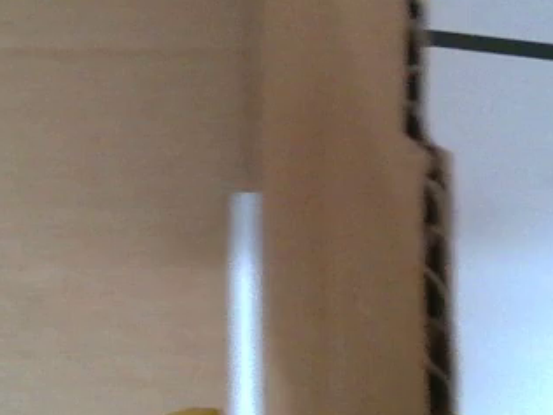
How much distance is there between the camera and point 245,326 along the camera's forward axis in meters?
0.15

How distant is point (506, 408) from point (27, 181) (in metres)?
0.12

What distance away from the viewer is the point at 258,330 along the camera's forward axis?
0.15m

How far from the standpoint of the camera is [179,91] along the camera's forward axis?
15.6cm

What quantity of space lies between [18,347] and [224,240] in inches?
2.00

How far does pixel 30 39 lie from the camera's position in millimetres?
155

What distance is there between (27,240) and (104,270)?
1.8cm

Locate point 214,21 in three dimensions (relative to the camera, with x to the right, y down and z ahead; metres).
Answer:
(-0.014, -0.042, 0.157)

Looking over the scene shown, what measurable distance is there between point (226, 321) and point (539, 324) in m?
0.07

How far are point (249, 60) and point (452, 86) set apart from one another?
0.05m

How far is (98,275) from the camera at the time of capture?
15.5 centimetres

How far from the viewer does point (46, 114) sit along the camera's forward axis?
155 mm

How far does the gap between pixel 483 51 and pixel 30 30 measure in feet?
0.34

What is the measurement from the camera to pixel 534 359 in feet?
0.52

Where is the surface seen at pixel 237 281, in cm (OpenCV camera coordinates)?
(-0.9, 1.6, 15.6)

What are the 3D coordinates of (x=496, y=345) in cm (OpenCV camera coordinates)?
(5.0, 3.2, 15.8)

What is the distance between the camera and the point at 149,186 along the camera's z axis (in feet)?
0.51

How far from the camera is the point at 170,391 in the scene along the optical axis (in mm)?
154
